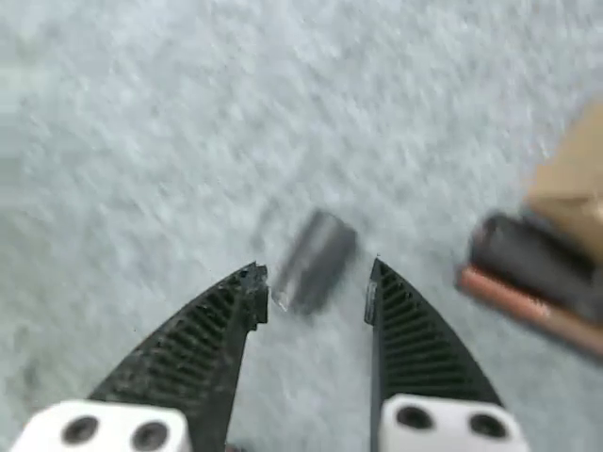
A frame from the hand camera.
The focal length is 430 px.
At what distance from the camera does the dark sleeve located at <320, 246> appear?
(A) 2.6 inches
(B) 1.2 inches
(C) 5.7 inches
C
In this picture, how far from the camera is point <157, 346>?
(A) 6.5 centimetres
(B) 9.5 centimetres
B
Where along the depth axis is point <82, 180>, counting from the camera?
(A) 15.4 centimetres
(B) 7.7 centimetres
A
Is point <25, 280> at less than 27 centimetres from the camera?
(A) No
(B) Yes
B
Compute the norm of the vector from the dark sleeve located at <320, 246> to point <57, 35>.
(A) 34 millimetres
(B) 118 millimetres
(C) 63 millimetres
B
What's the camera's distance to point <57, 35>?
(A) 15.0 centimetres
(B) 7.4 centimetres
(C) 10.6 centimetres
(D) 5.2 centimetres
A
